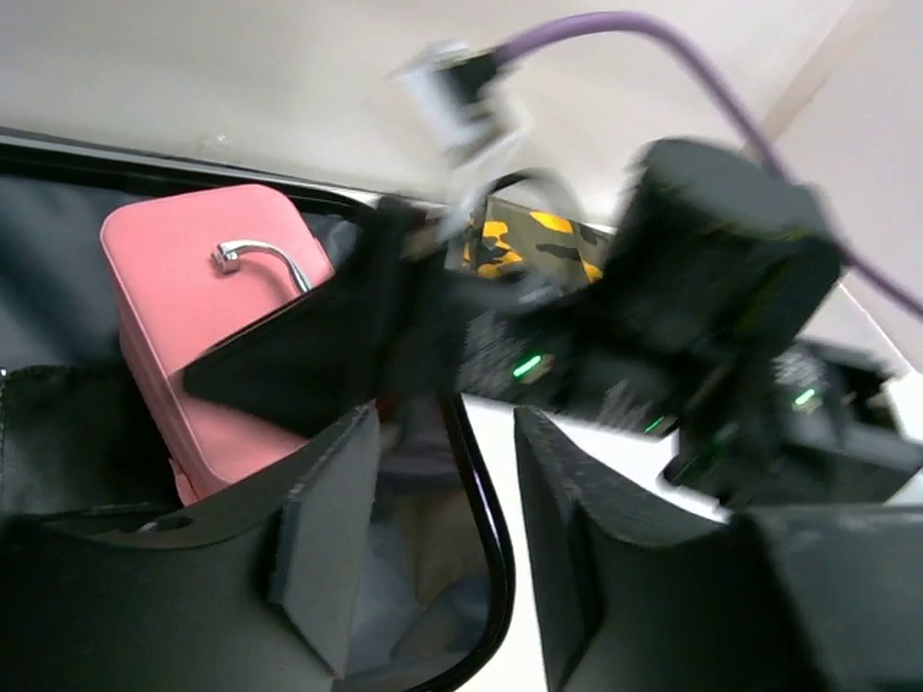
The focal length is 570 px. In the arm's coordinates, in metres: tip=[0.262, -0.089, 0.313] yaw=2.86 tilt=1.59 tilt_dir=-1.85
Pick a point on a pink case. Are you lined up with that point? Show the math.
Pink case: at (178, 306)
Spot straight below the gripper: (273, 651)
Offset right in the picture ≈ -0.103 m
Offset up in the picture ≈ 0.143 m
Picture right, in the arm's axes = (cos(yaw), sin(yaw)) = (cos(2.86), sin(2.86)) = (-0.961, 0.278)
Picture up, in the arm's axes = (-sin(yaw), cos(yaw)) = (-0.278, -0.961)
Move = offset right × picture right + offset up × picture up = -0.103 × (-0.961, 0.278) + 0.143 × (-0.278, -0.961) = (0.059, -0.166) m
Target = tip + move = (0.262, -0.089) + (0.059, -0.166) = (0.321, -0.255) m
Length of the move = √(0.059² + (-0.166)²) = 0.176 m
Lined up (within 0.02 m)? 0.176 ≥ 0.02, so no
